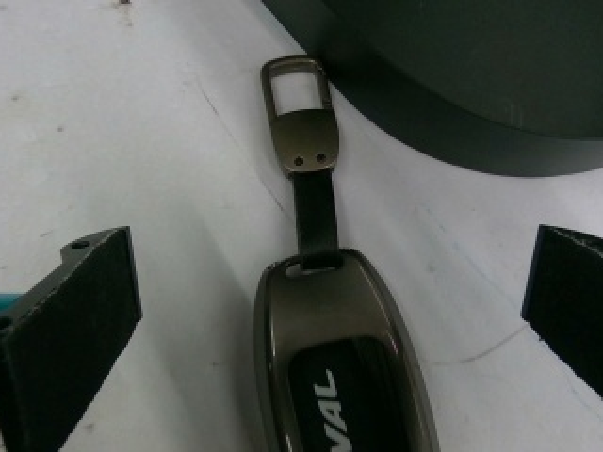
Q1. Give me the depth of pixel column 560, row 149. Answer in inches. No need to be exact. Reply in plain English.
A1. Around 4 in.

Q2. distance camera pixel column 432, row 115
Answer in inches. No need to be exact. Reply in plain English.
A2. It's roughly 5 in from the lens.

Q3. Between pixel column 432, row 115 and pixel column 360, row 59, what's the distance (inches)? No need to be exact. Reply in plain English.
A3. roughly 1 in

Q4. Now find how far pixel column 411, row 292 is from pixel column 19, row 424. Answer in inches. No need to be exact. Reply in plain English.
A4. Around 4 in.

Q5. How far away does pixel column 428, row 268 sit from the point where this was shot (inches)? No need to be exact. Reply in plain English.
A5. Approximately 5 in.

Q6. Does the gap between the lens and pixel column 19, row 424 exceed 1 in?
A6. Yes.

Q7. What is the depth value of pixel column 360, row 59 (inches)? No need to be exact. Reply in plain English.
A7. That's 5 in.

